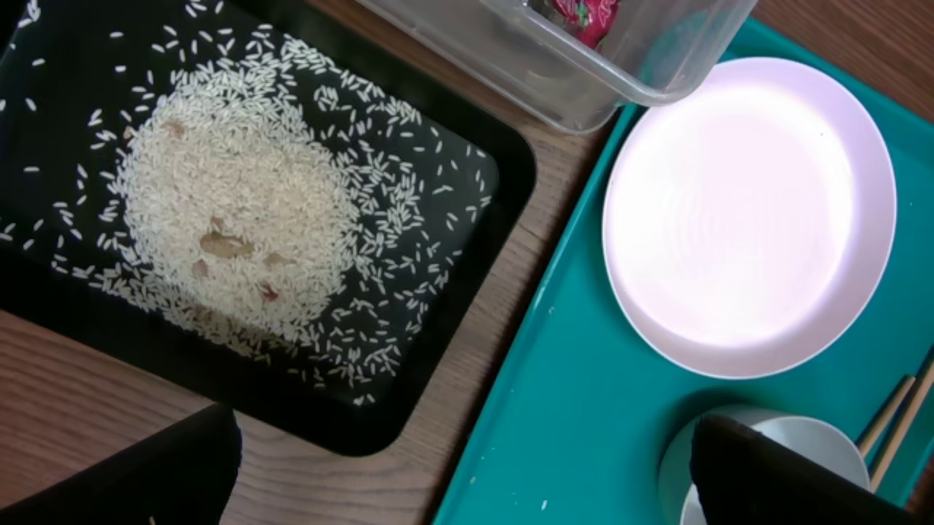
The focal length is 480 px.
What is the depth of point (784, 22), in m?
0.287
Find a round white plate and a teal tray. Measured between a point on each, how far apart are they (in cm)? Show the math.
Round white plate: at (750, 203), depth ≈ 29.1 cm
Teal tray: at (591, 401), depth ≈ 29.8 cm
Gap across the image ≈ 15.8 cm
Depth gap = 29.8 - 29.1 = 0.7 cm
Straight-line distance = sqrt(gap across the image^2 + depth gap^2) = sqrt(15.8^2 + 0.7^2) = 15.8 cm
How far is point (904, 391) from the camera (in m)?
0.325
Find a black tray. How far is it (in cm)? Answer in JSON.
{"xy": [47, 136], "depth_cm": 23.8}
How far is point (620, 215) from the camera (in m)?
0.277
